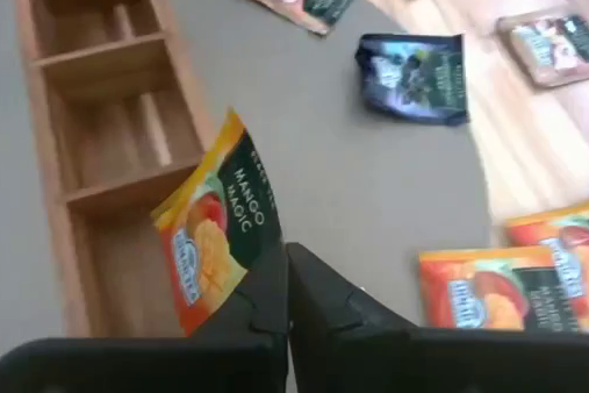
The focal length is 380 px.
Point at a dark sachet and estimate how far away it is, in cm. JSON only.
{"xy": [412, 81], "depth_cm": 24.7}
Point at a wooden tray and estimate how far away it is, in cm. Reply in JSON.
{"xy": [121, 124], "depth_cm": 22.0}
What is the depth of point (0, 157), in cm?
21.7
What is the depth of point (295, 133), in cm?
23.6
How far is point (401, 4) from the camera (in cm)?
28.8
